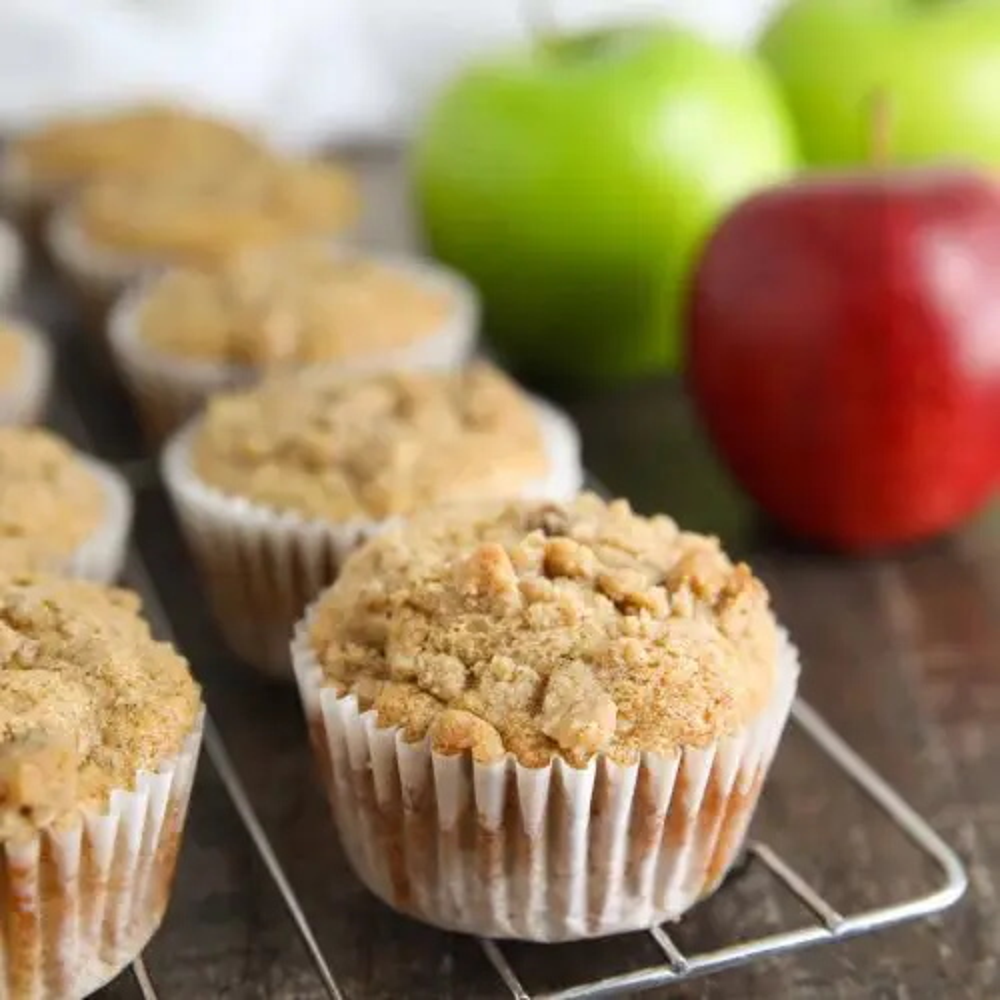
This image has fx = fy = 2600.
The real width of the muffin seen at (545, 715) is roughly 6.7 centimetres.
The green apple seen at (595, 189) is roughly 7.9 centimetres across.
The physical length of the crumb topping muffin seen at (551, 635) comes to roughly 6.4 centimetres.
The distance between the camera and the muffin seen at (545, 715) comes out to 34.9 centimetres.
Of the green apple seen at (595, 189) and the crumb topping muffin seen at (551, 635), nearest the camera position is the crumb topping muffin.
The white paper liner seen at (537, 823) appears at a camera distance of 35.2 centimetres.
